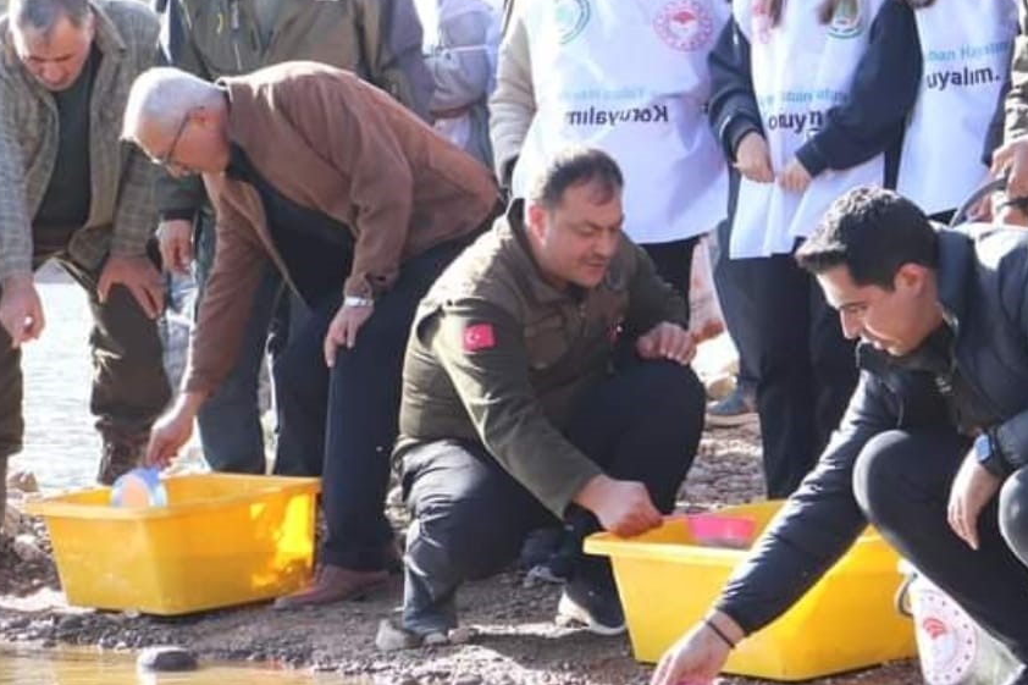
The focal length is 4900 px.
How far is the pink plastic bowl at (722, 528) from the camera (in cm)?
1115.6
